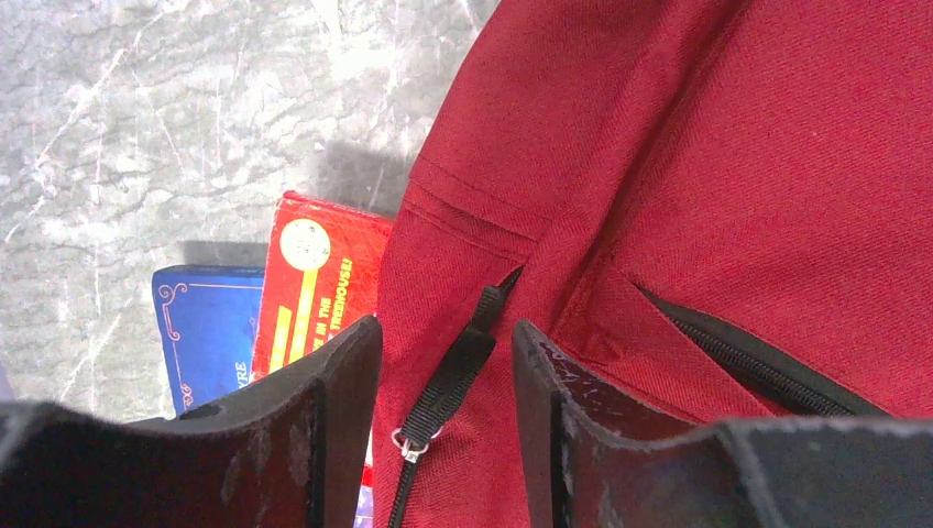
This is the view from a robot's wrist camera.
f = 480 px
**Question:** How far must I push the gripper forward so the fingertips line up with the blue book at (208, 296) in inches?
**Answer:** 2.4

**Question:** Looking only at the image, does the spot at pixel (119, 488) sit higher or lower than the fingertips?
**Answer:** lower

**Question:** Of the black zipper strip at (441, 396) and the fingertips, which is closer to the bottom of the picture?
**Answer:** the black zipper strip at (441, 396)

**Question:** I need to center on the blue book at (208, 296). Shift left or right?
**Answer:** left

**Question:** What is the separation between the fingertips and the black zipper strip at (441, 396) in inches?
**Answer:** 0.9

